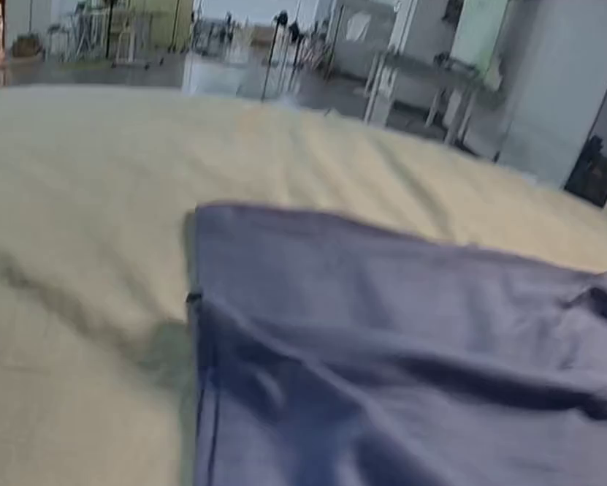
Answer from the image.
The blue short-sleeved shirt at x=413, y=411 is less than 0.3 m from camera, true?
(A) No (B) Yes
(B) Yes
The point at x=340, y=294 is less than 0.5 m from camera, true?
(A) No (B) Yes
(B) Yes
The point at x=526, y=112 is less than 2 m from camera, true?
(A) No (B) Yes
(A) No
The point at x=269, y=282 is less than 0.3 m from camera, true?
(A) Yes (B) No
(A) Yes
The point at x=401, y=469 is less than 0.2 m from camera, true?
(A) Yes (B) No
(A) Yes
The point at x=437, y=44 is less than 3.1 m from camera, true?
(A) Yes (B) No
(B) No
